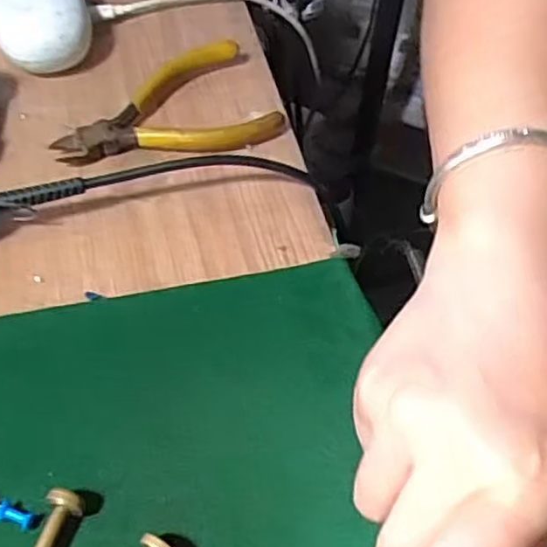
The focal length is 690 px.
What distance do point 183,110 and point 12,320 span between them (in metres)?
0.16

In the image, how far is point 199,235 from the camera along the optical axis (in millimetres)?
346

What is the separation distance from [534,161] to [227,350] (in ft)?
0.47

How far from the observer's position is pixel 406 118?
4.800ft

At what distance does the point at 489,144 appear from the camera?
0.24 m

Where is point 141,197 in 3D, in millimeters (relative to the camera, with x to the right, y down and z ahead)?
(-68, -38, 360)

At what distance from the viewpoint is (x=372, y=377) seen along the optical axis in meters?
0.21

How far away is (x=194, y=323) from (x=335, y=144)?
1.14 meters

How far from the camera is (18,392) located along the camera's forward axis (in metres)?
0.28

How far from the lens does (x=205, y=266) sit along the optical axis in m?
0.33

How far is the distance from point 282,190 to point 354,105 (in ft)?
3.58

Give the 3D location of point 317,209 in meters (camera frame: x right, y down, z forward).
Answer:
(0.022, -0.032, 0.354)

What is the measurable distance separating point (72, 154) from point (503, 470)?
0.917ft

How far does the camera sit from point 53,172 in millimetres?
365

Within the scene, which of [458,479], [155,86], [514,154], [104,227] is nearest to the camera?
[458,479]

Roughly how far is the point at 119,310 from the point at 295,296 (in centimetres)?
8.1

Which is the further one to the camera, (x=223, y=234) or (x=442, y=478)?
(x=223, y=234)

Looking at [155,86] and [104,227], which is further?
[155,86]

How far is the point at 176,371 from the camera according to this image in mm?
292

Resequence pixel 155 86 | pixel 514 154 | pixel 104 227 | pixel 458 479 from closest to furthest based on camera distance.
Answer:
pixel 458 479
pixel 514 154
pixel 104 227
pixel 155 86

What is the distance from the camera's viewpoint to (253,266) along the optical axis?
33.2 centimetres

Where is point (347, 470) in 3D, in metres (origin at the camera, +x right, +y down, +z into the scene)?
(0.029, 0.078, 0.265)

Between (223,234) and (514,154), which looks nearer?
(514,154)
